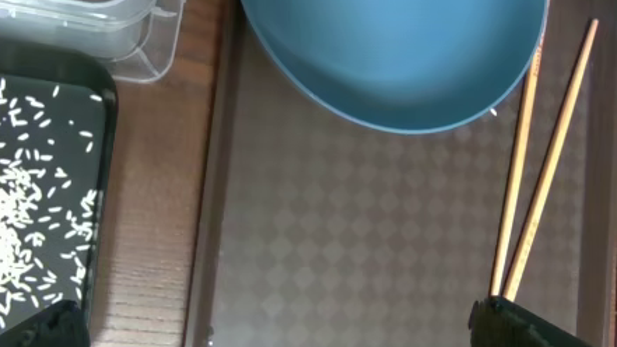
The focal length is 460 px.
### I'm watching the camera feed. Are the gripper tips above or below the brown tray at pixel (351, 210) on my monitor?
below

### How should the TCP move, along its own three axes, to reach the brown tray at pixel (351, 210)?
right 0.049m; down 0.087m; forward 0.182m

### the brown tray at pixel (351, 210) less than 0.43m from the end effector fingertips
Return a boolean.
true

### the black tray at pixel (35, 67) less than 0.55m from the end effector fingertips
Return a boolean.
true

